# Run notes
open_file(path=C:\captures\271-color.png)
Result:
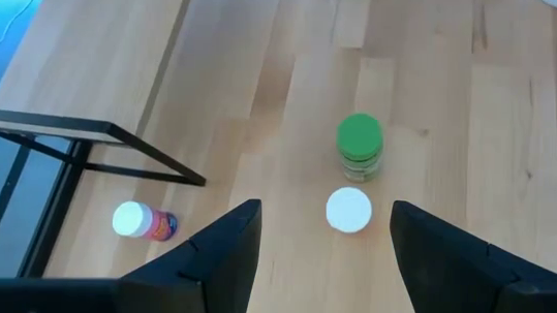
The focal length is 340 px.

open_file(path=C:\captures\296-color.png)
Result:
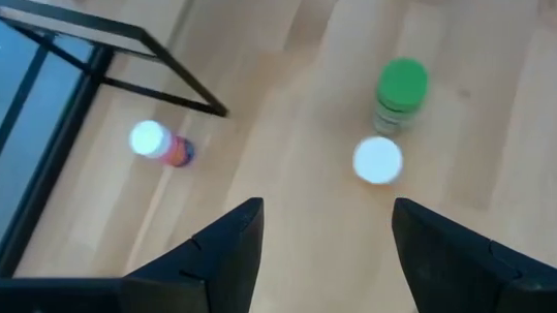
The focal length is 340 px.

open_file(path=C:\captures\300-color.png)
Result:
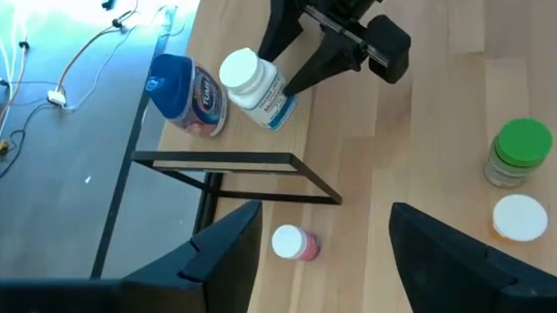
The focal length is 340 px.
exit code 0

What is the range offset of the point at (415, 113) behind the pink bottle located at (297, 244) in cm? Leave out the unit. 6.8
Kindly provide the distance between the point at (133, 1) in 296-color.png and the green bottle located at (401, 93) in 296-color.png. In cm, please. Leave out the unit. 25.8
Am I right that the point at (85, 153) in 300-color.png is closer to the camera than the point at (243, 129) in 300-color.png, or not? No.
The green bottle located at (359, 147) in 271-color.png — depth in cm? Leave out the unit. 32.5
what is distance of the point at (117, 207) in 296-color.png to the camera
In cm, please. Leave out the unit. 44.8
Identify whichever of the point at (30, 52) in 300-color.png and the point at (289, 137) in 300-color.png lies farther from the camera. point at (30, 52) in 300-color.png
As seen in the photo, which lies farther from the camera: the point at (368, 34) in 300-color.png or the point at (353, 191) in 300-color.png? point at (353, 191) in 300-color.png
